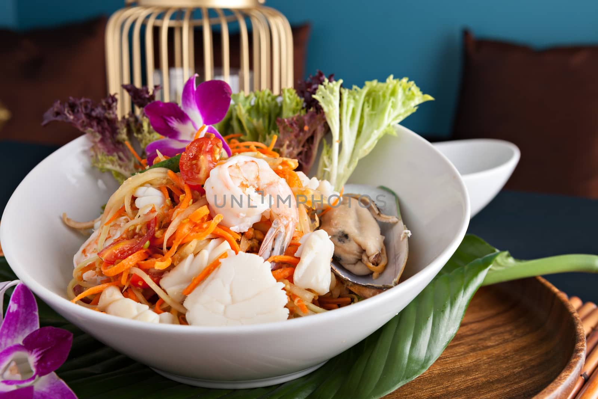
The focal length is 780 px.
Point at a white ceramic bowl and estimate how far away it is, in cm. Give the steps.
Pixel: (482, 166)
Opposite edges: (457, 140), (502, 188)
Size in pixels = √((502 − 457)² + (188 − 140)²) = 66 px
Actual size ≈ 5.9 cm
Depth = focal length × actual size / size in pixels = 780 × 5.9 / 66 = 69.7 cm
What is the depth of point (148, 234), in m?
0.484
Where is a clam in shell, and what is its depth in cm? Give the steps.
Pixel: (387, 244)
Opposite edges: (366, 185), (372, 295)
Size in pixels = √((372 − 366)² + (295 − 185)²) = 110 px
Actual size ≈ 7.5 cm
Depth = focal length × actual size / size in pixels = 780 × 7.5 / 110 = 53.2 cm
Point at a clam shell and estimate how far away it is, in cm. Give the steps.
Pixel: (389, 242)
Opposite edges: (372, 295), (384, 188)
Size in pixels = √((384 − 372)² + (295 − 188)²) = 108 px
Actual size ≈ 7.2 cm
Depth = focal length × actual size / size in pixels = 780 × 7.2 / 108 = 52.0 cm
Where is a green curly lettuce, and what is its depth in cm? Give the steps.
Pixel: (361, 120)
Opposite edges: (318, 177), (403, 78)
Size in pixels = √((403 − 318)² + (177 − 78)²) = 130 px
Actual size ≈ 10.2 cm
Depth = focal length × actual size / size in pixels = 780 × 10.2 / 130 = 61.2 cm
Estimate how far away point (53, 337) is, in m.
0.422
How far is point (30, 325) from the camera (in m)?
0.432
